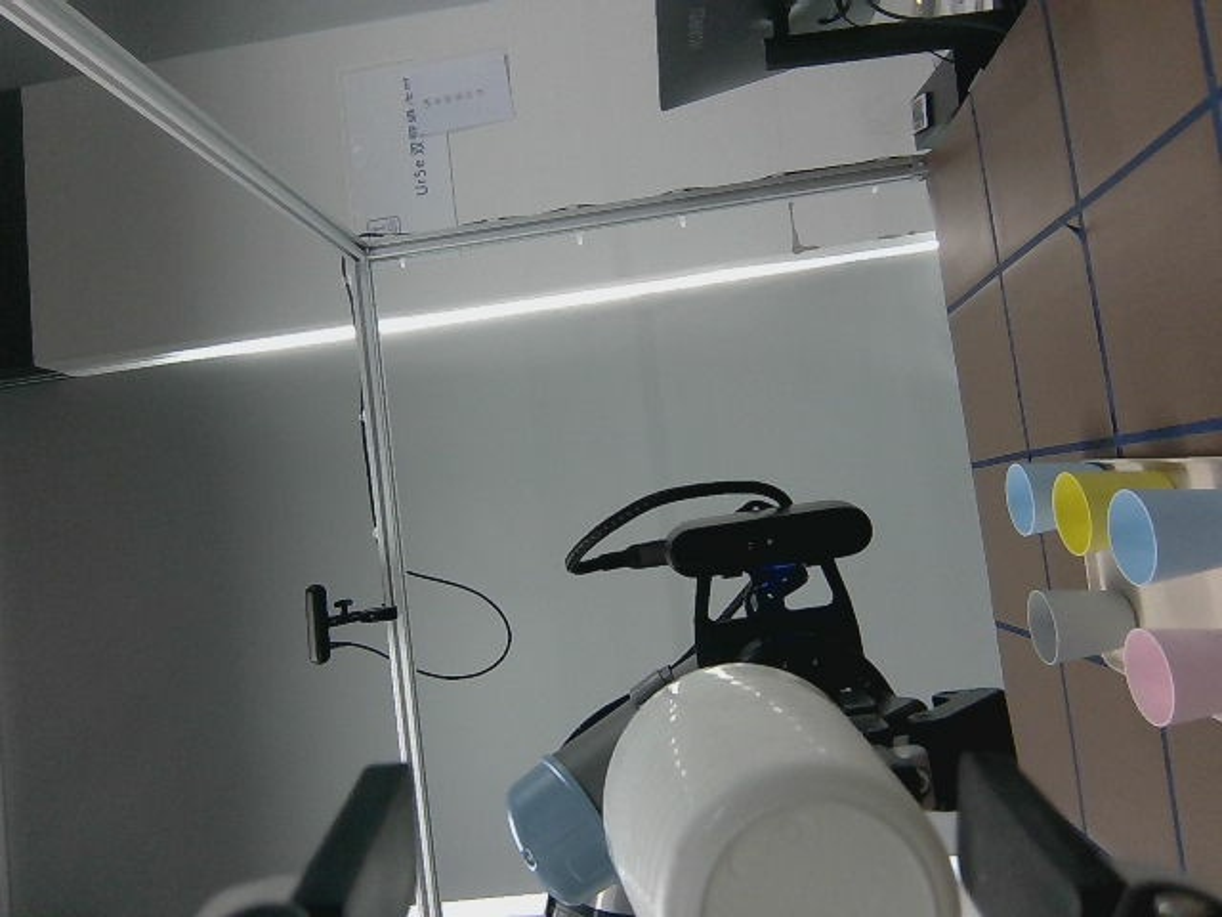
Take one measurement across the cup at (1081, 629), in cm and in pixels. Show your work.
Physical size ≈ 6.6 cm
Edges: (1081, 591), (1081, 658)
Apparent size = 658 − 591 = 67 px
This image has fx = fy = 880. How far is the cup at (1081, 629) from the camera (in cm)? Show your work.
Depth = focal length × physical size / apparent size = 880 × 6.6 / 67 = 86.7 cm
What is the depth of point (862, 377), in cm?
228.4
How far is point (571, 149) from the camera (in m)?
2.52
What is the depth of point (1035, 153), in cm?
97.4
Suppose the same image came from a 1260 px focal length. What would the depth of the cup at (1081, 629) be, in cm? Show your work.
Depth = focal length × physical size / apparent size = 1260 × 6.6 / 67 = 124.1 cm
